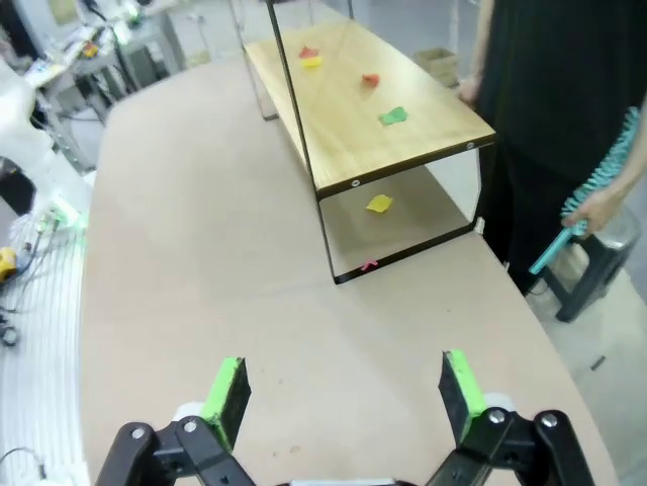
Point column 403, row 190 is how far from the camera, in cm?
Roughly 50.7 cm

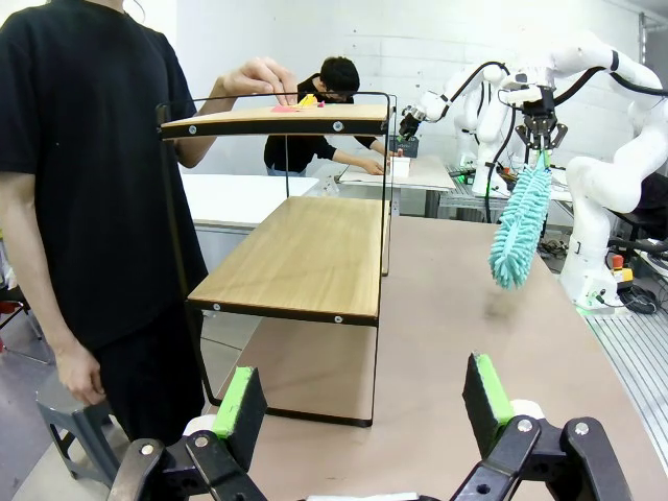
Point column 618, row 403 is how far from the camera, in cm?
Roughly 42.0 cm

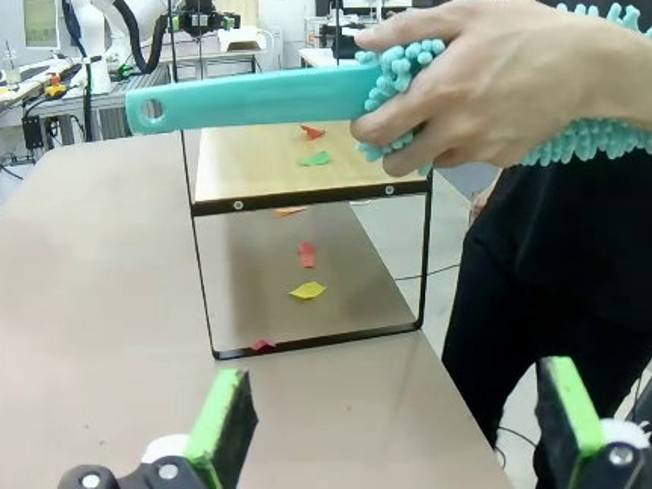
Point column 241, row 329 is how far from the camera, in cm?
Roughly 54.7 cm

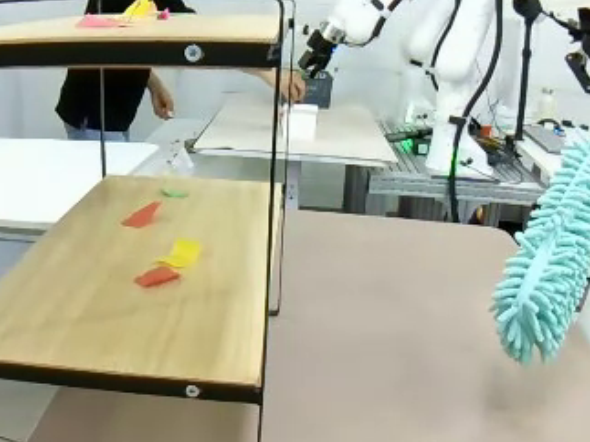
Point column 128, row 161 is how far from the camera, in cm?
Roughly 143.2 cm

